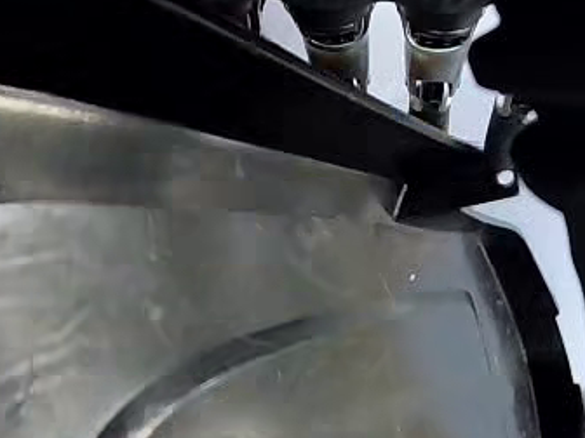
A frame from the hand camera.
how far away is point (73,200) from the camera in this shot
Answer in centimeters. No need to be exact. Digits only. 10
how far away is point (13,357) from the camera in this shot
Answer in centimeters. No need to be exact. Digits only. 9
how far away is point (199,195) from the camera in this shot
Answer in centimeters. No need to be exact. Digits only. 11
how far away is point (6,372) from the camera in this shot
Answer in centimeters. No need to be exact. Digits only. 8
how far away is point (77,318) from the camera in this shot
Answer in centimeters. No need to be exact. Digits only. 9
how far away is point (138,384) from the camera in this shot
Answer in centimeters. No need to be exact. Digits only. 10
